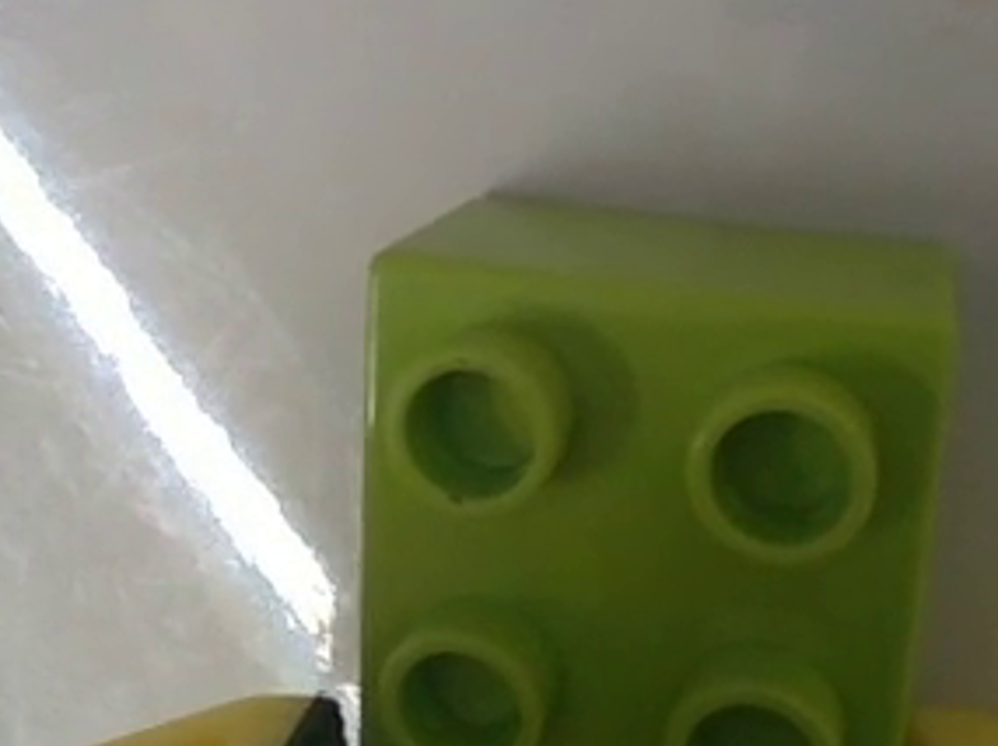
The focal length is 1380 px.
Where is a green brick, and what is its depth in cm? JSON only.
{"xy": [660, 429], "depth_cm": 7.5}
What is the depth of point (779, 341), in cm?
7.3
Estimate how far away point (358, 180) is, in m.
0.093
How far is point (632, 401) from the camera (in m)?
0.075
